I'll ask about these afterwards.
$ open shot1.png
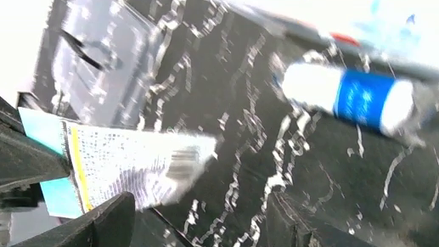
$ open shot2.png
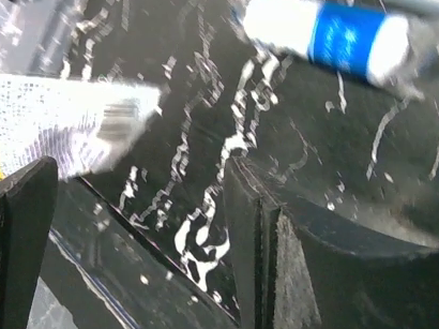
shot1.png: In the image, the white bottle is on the right.
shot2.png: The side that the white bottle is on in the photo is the right.
